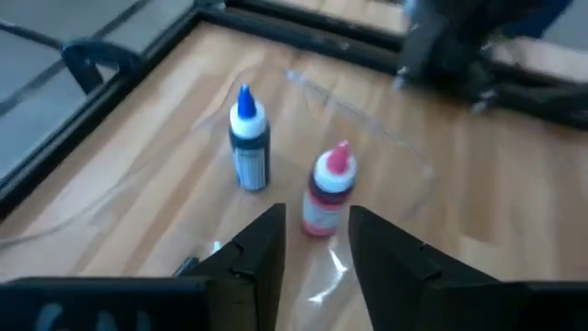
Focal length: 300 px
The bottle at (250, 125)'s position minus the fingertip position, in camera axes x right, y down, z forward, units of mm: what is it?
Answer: (-45, -52, 119)
